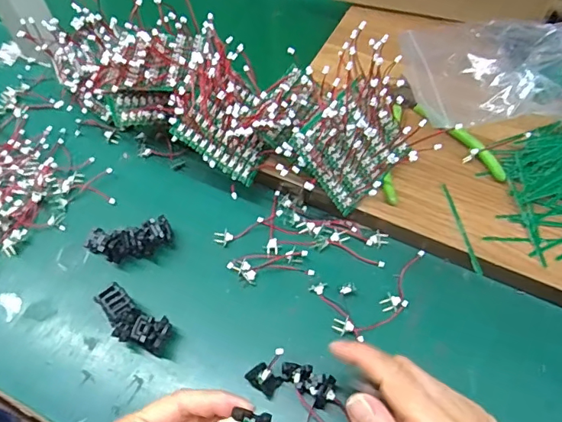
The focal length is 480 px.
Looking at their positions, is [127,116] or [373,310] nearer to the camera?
[373,310]

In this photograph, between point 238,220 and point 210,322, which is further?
point 238,220

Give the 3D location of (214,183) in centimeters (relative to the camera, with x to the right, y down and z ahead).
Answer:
(-6.4, -2.7, 46.7)

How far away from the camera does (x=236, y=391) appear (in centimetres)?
36.6

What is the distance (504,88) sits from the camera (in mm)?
421

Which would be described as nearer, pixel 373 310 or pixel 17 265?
pixel 373 310

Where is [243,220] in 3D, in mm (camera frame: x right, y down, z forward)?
(-34, 9, 441)

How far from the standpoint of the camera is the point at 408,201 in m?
0.419

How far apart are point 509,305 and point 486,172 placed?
0.382ft

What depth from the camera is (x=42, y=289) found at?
1.376ft

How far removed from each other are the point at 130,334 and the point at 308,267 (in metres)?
0.154

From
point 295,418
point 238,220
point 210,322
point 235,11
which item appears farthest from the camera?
point 235,11

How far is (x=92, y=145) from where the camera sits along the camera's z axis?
1.635ft

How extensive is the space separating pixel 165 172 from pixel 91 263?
0.370ft

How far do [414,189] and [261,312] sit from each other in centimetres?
17.1

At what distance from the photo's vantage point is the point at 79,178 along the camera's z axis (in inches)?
18.63

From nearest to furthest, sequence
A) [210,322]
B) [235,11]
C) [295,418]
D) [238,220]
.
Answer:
1. [295,418]
2. [210,322]
3. [238,220]
4. [235,11]

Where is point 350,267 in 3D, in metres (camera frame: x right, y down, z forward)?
(0.059, 0.049, 0.413)

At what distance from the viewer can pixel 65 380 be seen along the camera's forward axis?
37.7 centimetres

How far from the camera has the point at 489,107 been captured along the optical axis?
42.5 cm

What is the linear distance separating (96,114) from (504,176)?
1.270 feet

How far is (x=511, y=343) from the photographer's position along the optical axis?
14.86 inches

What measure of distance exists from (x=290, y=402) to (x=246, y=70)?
0.283 m
